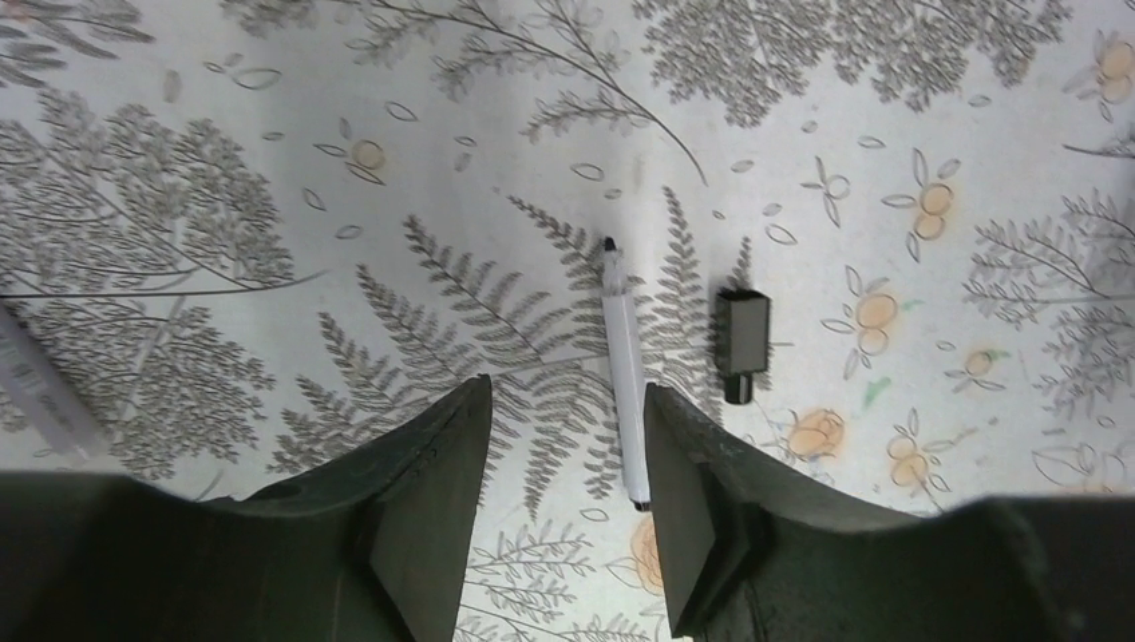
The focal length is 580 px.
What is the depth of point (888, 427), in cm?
19.0
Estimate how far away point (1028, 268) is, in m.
0.178
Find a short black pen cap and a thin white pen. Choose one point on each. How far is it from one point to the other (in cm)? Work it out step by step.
Short black pen cap: pixel (740, 345), depth ≈ 17.2 cm
Thin white pen: pixel (623, 381), depth ≈ 17.6 cm
Gap across the image ≈ 3.7 cm
Depth gap = 17.6 - 17.2 = 0.4 cm
Total distance = √(gap across the image² + depth gap²) = √(3.7² + 0.4²) = 3.7 cm
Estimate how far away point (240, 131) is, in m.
0.147
